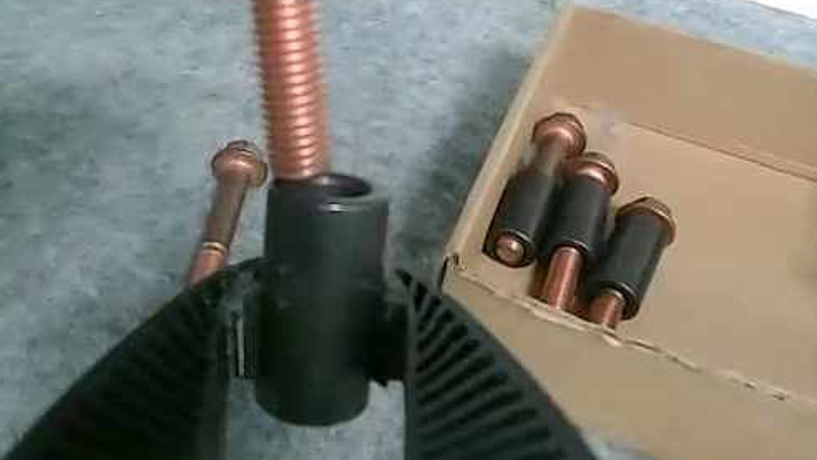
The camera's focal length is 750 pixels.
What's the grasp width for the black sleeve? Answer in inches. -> It's about 0.8 inches across.
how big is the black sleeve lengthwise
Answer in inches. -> 1.5 inches, roughly.
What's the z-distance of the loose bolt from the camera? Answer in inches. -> 9.9 inches or so.
